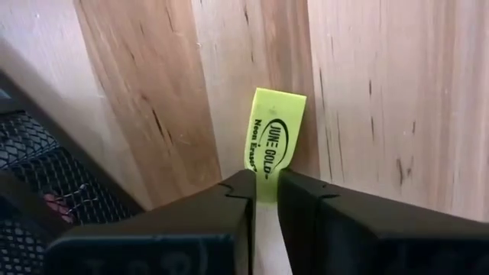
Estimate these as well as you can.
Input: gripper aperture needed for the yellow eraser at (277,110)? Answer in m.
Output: approx. 0.019 metres
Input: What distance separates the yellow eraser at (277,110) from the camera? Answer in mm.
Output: approx. 94 millimetres
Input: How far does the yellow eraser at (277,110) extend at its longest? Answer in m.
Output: approx. 0.046 metres
